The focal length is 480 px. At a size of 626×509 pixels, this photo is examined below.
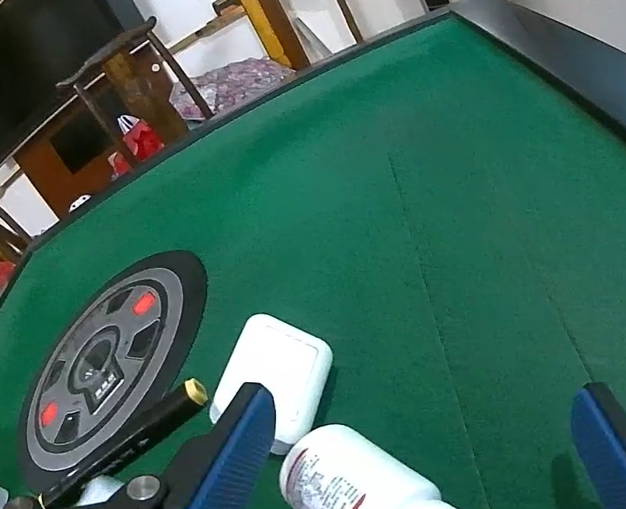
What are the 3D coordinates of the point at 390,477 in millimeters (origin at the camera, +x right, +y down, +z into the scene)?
(20, 64, 126)

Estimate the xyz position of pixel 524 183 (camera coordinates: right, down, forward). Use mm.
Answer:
(113, -39, 238)

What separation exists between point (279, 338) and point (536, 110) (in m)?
0.228

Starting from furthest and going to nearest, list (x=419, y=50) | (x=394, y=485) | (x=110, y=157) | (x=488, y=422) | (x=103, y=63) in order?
(x=110, y=157)
(x=103, y=63)
(x=419, y=50)
(x=488, y=422)
(x=394, y=485)

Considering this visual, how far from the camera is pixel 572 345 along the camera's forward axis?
0.156m

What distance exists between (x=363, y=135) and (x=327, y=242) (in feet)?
0.430

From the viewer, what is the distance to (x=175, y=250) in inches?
15.91

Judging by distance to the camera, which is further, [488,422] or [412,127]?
[412,127]

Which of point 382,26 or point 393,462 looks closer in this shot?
point 393,462

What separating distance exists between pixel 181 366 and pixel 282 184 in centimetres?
17.6

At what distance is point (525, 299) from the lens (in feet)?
0.604

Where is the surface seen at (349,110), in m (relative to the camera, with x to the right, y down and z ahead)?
(0.032, -0.138, 0.444)

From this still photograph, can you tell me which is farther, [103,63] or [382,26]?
[382,26]

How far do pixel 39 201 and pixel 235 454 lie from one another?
114.60 inches

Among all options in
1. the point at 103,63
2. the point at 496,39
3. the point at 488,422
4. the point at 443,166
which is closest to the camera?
the point at 488,422

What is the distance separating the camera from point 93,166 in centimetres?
236.8

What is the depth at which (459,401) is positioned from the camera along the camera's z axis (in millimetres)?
167

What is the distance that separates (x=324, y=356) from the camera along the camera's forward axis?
193mm

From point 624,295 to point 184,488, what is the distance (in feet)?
0.548

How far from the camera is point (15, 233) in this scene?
4.977 ft

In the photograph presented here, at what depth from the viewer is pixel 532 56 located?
0.334 m

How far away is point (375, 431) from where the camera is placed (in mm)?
178

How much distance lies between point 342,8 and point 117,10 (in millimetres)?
1019
